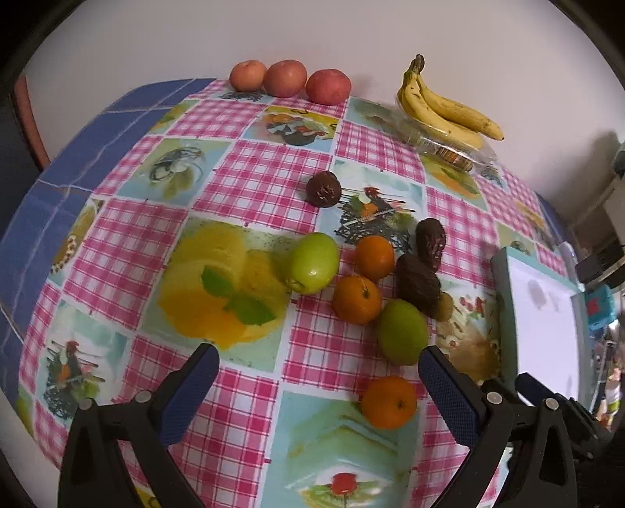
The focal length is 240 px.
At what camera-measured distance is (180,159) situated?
23.0 centimetres

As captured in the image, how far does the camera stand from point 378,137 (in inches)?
12.06

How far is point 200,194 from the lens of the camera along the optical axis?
21.1 centimetres

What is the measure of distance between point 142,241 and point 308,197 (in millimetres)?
167

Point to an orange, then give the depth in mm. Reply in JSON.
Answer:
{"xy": [388, 401], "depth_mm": 131}

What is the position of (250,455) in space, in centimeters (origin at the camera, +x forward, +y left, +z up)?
(12.4, 4.4, -12.2)

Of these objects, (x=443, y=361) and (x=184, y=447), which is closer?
(x=443, y=361)

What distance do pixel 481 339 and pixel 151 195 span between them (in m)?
0.372

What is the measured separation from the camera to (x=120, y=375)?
0.127 meters

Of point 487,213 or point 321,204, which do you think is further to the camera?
point 487,213

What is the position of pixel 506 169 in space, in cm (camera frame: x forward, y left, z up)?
(38.3, -43.9, 24.2)

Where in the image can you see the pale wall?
[156, 39]

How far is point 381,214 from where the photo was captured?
237 mm

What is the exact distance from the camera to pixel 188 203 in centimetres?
20.4

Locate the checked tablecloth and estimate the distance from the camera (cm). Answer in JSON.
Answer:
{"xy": [250, 183], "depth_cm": 22.7}

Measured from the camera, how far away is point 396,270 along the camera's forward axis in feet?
0.642

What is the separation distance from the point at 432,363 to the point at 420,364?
1.3cm

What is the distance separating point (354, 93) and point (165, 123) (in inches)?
13.86

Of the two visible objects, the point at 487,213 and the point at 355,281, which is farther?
the point at 487,213

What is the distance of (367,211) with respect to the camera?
0.770 ft
